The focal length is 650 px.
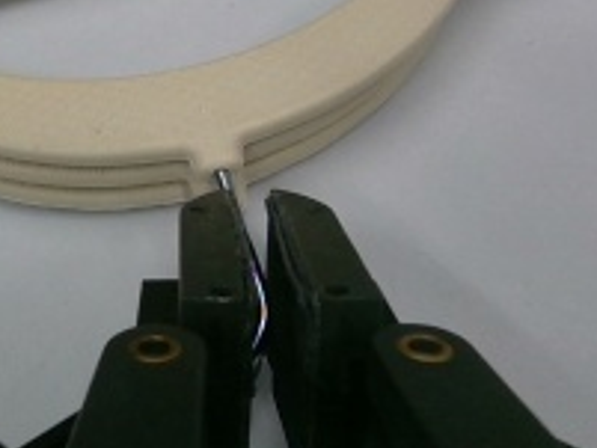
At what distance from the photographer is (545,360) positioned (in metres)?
0.111

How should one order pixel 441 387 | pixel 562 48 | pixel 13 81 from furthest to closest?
pixel 562 48, pixel 13 81, pixel 441 387

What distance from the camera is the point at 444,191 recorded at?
12.4 cm

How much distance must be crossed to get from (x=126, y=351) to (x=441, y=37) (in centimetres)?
10.4

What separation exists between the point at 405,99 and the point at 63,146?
2.76 inches

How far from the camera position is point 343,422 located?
2.96 inches

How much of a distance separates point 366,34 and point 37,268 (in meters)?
0.071

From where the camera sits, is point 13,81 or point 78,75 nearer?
point 13,81

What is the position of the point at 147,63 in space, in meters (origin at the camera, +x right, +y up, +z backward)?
(-0.033, 0.035, -0.135)

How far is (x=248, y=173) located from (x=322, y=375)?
0.137 ft

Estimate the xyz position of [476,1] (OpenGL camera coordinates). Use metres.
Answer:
(0.038, 0.048, -0.145)

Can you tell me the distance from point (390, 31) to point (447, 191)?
32mm

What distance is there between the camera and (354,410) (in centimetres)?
7.5

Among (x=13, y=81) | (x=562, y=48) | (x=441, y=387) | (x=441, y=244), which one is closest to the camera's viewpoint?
(x=441, y=387)

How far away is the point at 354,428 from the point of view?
0.076 meters

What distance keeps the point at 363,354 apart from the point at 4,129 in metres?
0.064

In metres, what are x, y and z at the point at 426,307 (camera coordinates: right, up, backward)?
(0.021, -0.014, -0.114)

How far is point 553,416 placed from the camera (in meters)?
0.107

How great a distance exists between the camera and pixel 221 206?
0.286 feet

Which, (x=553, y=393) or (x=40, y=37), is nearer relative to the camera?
(x=553, y=393)

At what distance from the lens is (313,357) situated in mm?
72

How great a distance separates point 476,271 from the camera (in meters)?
0.118

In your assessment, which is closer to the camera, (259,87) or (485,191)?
(259,87)
